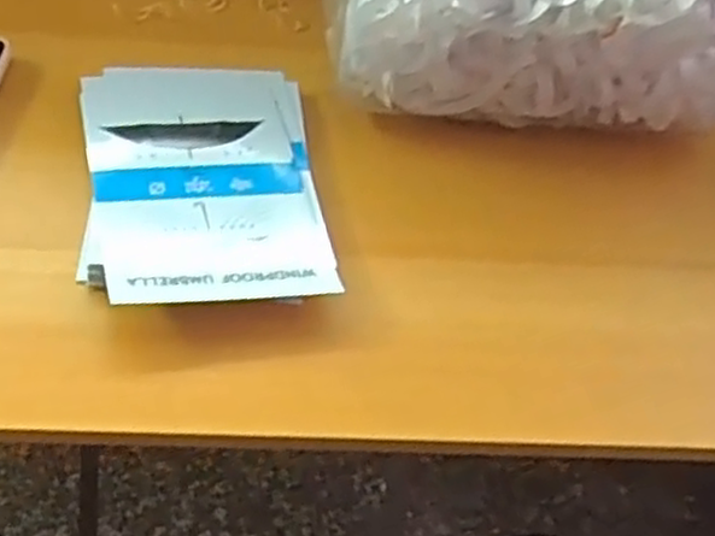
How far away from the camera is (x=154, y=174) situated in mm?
490

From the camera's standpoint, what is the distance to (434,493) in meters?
1.046

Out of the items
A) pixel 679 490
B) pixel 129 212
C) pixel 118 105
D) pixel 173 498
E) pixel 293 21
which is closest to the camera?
pixel 129 212

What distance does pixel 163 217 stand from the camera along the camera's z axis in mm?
467

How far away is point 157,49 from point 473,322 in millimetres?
282

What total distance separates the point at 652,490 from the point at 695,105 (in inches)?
25.95

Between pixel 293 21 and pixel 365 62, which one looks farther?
pixel 293 21

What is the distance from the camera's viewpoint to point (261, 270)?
0.452 m

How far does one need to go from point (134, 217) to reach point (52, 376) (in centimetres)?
10.4

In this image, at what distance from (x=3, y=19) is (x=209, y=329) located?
11.60 inches

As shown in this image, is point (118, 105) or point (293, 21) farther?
point (293, 21)

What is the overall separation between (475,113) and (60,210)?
27.9 cm

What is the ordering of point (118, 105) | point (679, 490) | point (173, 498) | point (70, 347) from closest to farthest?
point (70, 347)
point (118, 105)
point (173, 498)
point (679, 490)

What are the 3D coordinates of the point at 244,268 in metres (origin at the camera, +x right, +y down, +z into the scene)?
(-0.059, 0.000, 0.451)

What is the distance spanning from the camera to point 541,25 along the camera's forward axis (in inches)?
21.80

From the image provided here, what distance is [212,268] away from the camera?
445mm

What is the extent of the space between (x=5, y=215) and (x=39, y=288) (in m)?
0.067

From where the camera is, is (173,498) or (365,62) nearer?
(365,62)

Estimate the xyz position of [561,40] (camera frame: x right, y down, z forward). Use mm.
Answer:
(118, -137, 560)

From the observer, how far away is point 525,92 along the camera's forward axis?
58.1 centimetres

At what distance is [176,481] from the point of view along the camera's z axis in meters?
0.991

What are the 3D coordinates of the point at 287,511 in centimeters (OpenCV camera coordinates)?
(-8.2, 27.6, 99.9)

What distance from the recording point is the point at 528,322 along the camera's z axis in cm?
53.3
